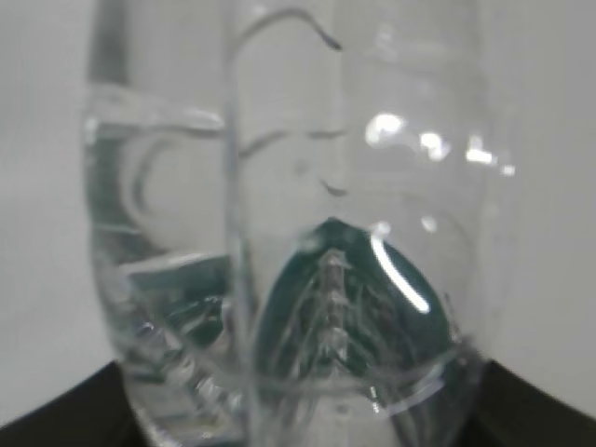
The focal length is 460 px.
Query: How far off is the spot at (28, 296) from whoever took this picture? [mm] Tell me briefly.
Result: Measured from the camera, the spot at (28, 296) is 238 millimetres away.
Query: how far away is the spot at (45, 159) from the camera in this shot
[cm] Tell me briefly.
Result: From the viewpoint of this photo, the spot at (45, 159) is 24.3 centimetres away.
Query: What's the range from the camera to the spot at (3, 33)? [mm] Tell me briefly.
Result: In camera coordinates, the spot at (3, 33) has a depth of 215 millimetres.
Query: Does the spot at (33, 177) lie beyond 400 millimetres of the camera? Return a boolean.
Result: False
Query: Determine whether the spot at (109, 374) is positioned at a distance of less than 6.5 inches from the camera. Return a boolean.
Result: True
